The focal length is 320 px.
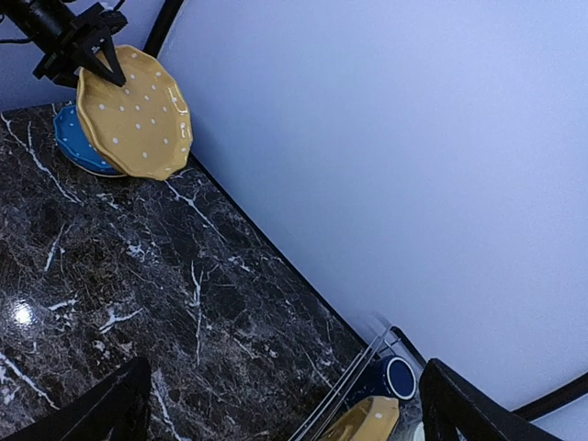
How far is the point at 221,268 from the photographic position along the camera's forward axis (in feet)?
1.682

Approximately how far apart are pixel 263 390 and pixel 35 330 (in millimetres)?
315

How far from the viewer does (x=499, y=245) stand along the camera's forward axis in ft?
1.407

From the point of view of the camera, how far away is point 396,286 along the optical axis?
1.778 ft

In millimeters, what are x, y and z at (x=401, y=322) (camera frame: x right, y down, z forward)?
(225, 196, 556)

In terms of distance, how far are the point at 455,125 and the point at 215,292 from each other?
45.1 centimetres

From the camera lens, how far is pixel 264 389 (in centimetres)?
40.8

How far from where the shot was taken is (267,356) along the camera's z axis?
0.449 metres

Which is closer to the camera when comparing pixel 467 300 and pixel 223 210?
pixel 467 300

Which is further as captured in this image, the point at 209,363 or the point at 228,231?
the point at 228,231

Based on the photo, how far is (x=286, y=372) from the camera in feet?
1.466

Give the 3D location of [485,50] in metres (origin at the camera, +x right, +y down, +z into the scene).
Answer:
(0.297, -0.253, 0.353)

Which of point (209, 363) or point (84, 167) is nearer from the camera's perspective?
point (209, 363)

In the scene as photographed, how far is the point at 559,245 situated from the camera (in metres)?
0.373

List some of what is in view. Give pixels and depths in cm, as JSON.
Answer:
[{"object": "dark navy mug", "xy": [390, 377], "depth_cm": 40.3}]

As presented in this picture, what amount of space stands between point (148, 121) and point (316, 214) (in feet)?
1.109

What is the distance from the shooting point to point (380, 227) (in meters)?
0.527

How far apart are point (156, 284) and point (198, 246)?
11.1 cm
